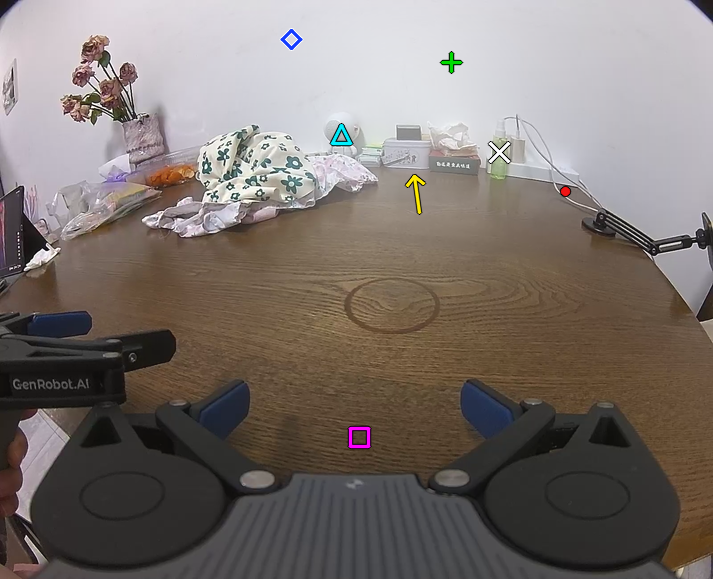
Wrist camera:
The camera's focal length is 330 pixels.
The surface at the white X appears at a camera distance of 585 mm.
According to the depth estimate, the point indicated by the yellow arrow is 624 mm from the camera.
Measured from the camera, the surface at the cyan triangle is 686 mm away.
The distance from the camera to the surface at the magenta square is 174 mm.
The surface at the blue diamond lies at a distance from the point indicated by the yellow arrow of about 496 mm.
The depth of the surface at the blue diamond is 631 mm.
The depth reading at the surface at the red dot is 553 mm.
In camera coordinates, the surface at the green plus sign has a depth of 577 mm.
